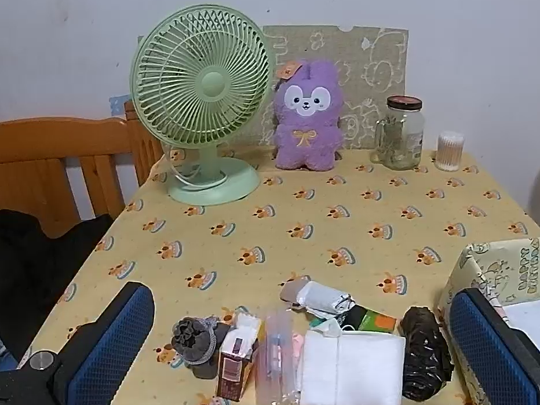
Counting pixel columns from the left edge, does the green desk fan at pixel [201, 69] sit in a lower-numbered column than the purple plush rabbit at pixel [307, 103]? yes
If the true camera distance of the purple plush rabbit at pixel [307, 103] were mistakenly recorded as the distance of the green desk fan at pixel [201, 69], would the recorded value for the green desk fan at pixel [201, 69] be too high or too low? too high
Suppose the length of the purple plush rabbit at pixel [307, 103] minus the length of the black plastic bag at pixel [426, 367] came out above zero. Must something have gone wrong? no
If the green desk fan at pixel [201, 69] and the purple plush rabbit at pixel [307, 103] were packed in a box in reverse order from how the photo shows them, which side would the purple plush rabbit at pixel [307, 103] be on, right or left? left
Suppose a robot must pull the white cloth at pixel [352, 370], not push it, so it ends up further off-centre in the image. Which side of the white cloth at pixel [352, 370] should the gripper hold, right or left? right
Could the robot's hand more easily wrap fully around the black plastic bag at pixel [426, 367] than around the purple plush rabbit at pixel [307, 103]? yes
